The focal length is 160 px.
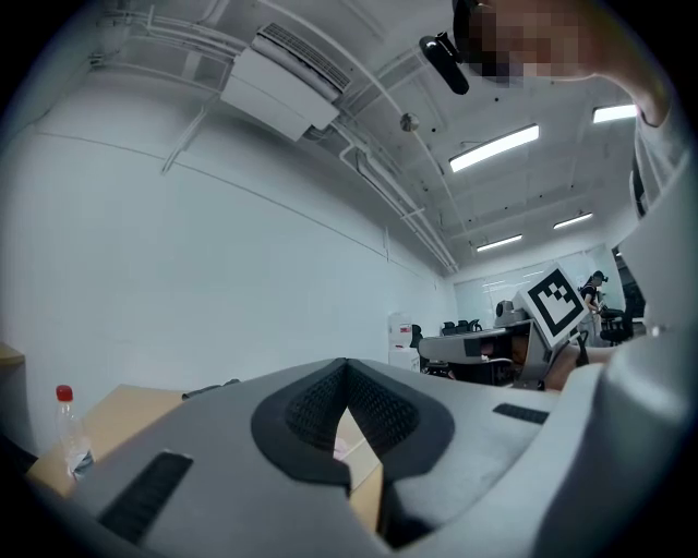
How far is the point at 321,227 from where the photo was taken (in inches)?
64.70

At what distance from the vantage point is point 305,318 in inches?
51.49

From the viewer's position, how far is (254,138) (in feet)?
3.982

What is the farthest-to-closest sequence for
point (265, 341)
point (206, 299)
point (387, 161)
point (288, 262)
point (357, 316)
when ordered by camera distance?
point (387, 161) → point (357, 316) → point (288, 262) → point (265, 341) → point (206, 299)

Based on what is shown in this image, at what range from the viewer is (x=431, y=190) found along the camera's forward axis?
10.429 feet

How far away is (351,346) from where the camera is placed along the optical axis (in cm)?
160.4

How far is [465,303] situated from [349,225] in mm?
5025

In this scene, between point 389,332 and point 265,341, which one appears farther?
point 389,332

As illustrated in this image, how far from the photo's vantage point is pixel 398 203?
2.217 metres

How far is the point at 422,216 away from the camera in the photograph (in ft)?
8.126

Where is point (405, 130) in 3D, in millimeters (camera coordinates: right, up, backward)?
(554, 1480, -1254)

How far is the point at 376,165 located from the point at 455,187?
2.540 meters

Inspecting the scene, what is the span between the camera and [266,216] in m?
1.218

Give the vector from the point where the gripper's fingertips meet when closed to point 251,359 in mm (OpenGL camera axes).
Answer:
(-652, -475, -820)

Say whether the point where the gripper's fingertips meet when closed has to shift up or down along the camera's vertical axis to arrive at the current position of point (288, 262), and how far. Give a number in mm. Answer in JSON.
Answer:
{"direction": "up", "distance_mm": 193}

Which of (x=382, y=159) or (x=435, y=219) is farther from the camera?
(x=435, y=219)

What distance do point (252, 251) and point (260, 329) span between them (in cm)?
56.3

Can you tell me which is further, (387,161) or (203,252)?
(387,161)

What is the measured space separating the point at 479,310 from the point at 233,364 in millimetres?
6121

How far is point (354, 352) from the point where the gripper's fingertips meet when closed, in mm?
1664

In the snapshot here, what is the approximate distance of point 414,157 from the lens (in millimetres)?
2273

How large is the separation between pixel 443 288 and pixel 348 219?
169.62 inches

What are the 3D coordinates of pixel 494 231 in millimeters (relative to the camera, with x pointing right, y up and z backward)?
(4371, 1435, -3909)

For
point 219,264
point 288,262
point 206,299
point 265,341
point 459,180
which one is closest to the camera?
point 206,299

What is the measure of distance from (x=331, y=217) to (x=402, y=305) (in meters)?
1.756

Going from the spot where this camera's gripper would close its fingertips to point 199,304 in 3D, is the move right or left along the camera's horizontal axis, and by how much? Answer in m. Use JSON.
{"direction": "left", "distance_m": 0.902}

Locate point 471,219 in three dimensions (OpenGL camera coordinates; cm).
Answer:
(350.8, 171.2, -393.7)
